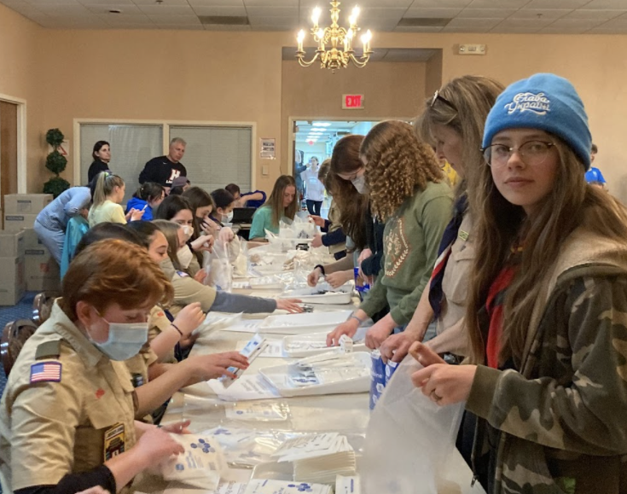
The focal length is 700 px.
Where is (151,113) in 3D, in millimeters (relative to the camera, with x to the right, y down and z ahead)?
(-2136, -1765, 9188)

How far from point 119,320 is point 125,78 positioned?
8.30m

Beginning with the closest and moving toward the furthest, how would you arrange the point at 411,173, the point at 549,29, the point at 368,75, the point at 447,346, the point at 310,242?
1. the point at 447,346
2. the point at 411,173
3. the point at 310,242
4. the point at 549,29
5. the point at 368,75

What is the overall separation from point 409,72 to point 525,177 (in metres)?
9.70

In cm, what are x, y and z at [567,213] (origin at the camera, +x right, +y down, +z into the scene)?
(38, -5, 106)

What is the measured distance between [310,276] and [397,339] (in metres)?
2.06

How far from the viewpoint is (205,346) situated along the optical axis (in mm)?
2466

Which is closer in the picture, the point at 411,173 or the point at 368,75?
the point at 411,173

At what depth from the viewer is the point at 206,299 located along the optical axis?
285cm

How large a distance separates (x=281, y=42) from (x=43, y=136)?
3.33 metres

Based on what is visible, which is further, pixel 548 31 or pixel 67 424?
pixel 548 31

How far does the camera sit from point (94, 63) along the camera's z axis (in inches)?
357

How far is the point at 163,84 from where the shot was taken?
9136 millimetres

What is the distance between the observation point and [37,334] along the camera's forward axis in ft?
4.72

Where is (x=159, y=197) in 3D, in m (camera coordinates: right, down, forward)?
(-1.04, -0.33, 4.73)

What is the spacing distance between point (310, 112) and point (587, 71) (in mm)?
3836

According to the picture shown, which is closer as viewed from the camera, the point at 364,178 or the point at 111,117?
the point at 364,178

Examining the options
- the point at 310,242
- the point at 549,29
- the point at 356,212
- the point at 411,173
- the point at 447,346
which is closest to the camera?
the point at 447,346

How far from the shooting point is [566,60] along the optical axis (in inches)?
360

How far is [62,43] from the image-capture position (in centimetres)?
902

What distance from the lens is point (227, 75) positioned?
916 centimetres

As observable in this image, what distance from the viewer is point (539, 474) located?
1006mm

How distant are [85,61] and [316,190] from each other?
3.50m
